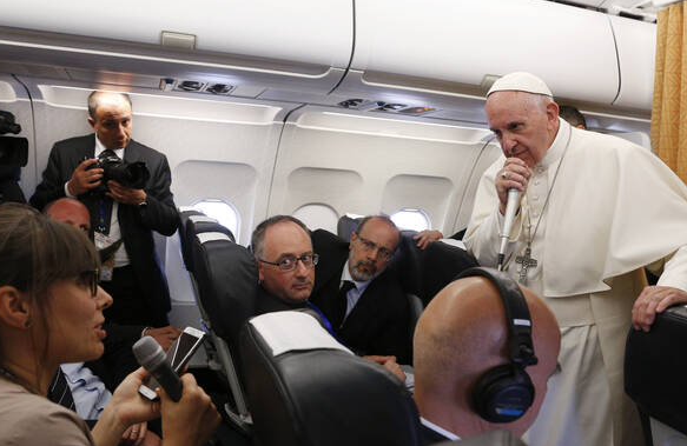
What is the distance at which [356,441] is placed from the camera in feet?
2.38

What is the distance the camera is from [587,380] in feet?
7.03

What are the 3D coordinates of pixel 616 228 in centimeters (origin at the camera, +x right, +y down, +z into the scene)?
(109, 2, 204)

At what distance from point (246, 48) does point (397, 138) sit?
2.40 meters

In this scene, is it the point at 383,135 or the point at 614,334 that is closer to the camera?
the point at 614,334

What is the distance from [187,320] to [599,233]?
11.4ft

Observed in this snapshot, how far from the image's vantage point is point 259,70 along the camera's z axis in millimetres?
2706

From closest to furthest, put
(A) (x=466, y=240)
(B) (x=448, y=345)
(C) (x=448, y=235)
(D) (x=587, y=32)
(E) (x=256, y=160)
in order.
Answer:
(B) (x=448, y=345), (A) (x=466, y=240), (D) (x=587, y=32), (E) (x=256, y=160), (C) (x=448, y=235)

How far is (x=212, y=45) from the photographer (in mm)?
2468

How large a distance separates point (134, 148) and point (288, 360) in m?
3.34

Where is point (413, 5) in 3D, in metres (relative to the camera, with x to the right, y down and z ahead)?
(0.38, -1.20, 2.80)

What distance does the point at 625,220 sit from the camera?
6.65ft

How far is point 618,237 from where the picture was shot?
2.02 meters

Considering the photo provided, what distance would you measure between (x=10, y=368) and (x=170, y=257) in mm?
3454

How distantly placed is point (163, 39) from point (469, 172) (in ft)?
11.6

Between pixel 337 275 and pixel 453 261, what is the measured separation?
3.34ft

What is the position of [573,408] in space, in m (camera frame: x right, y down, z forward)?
(0.97, 0.78, 2.13)

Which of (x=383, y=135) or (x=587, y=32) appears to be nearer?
(x=587, y=32)

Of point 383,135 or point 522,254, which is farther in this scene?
point 383,135

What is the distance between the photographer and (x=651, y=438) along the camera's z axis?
1433mm

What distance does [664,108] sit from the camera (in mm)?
3299

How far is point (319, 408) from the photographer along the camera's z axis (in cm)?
71

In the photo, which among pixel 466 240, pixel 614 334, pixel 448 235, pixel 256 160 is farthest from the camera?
pixel 448 235
